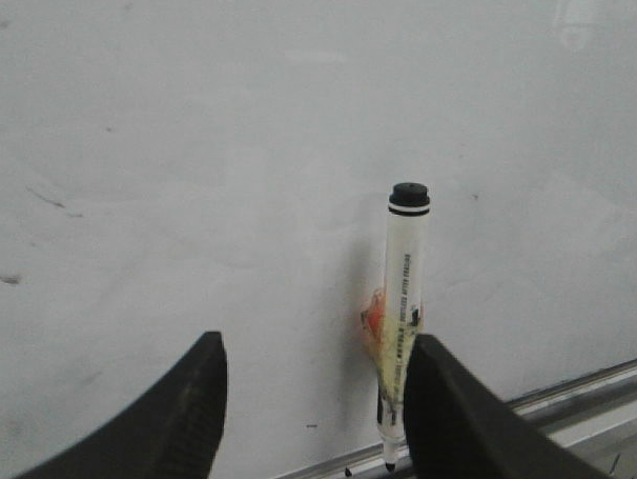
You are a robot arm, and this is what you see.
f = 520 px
**Question:** Distance from camera to the pen at (x=405, y=295) minus distance to pixel (x=112, y=42): what is it? Tell me briefly.
**Answer:** About 56 mm.

**Question:** What's the z-distance of pixel (x=233, y=382) from the camera? Tell me briefly.
**Answer:** Somewhere near 189 mm.

**Question:** Who is nearer to the camera, pixel (x=600, y=238) or pixel (x=311, y=251)? Answer in a sentence.
**Answer:** I'd say pixel (x=311, y=251).

**Question:** depth of pixel (x=335, y=292)
Tell me briefly.
**Answer:** Approximately 194 mm.

**Question:** From this vantage point, how far off is pixel (x=307, y=82)? Answer in a sentence.
**Answer:** It's 167 mm away.

